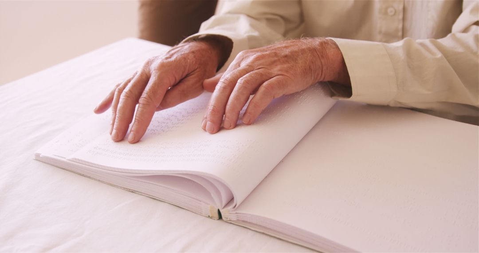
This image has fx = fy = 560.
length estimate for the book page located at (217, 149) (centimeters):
30.0
